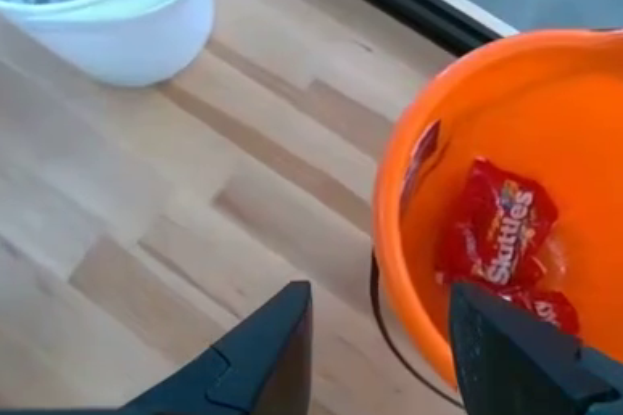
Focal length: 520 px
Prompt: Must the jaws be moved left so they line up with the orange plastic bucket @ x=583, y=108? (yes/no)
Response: no

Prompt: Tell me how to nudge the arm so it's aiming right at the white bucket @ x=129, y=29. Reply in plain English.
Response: 4.8 in to the left and 2.0 in up, then it's aligned.

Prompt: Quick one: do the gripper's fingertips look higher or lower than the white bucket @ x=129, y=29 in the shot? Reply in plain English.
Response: The gripper's fingertips are lower in the shot.

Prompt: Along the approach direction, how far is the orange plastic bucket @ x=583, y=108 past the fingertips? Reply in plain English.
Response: Around 6.2 in forward.

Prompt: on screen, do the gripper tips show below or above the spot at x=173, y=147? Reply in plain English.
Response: The gripper tips appear below the spot at x=173, y=147 in the photo.

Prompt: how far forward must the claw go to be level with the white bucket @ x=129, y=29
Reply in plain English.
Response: 7.6 in along the approach axis.

